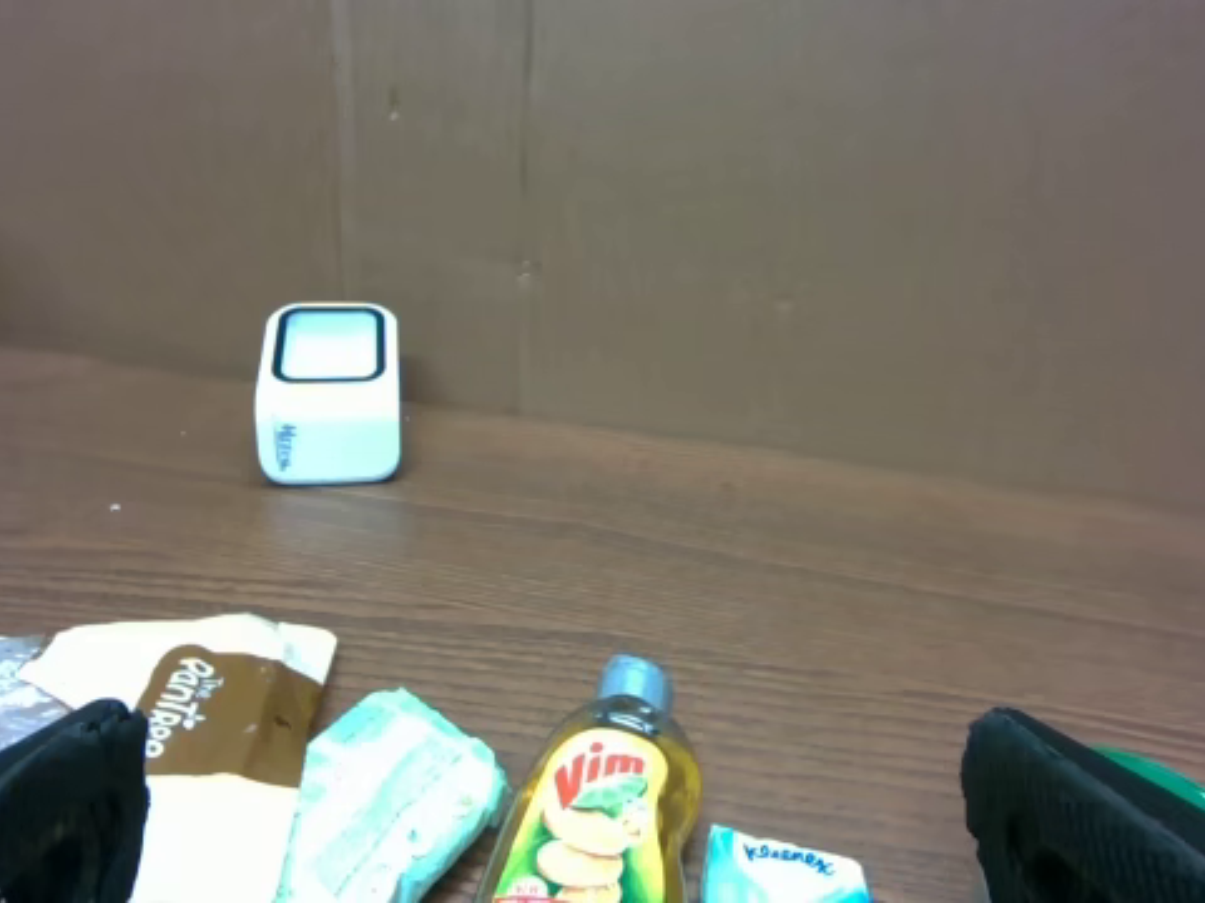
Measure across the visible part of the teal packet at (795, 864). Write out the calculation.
Real size ≈ 4.9 cm
Endpoints: (706, 864), (857, 864)
Size in pixels = 857 - 706 = 151 px
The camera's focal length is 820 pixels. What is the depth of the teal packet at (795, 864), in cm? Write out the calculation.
Distance = focal length * real size / size in pixels = 820 * 4.9 / 151 = 26.6 cm
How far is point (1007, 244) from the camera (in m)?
0.53
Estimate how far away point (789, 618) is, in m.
0.43
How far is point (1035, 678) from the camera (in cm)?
39.8
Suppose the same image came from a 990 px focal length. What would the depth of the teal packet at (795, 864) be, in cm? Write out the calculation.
Distance = focal length * real size / size in pixels = 990 * 4.9 / 151 = 32.1 cm
